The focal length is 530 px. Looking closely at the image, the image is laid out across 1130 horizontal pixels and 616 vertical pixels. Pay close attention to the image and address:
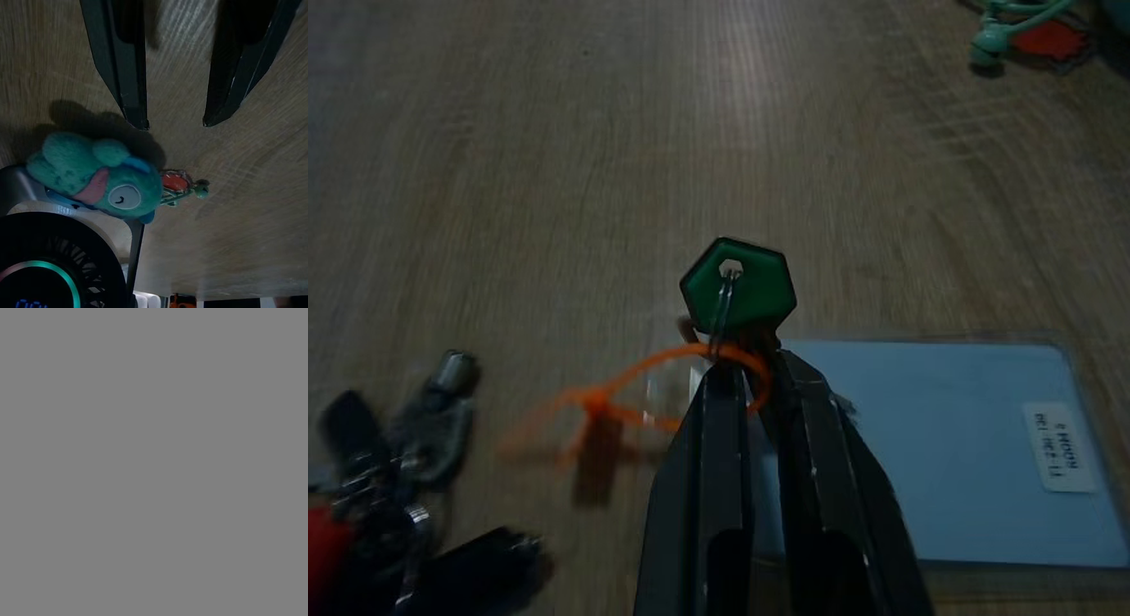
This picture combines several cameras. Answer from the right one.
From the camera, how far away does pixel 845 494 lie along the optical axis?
0.232ft

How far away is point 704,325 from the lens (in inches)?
4.17

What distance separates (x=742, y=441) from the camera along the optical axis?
8.0cm

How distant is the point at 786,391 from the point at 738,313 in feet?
0.071

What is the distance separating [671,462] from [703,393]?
18 mm

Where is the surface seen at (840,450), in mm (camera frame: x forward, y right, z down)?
(76, 17, 20)

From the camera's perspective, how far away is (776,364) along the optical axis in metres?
0.100

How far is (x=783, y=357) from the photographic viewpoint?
10.0 centimetres

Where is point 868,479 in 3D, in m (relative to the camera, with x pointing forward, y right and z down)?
(0.071, 0.019, 0.023)

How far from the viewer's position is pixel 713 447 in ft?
0.254

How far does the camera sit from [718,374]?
0.098 metres

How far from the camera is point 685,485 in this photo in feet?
0.233

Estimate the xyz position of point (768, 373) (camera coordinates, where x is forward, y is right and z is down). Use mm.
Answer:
(103, 8, 13)

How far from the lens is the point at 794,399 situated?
3.37 inches
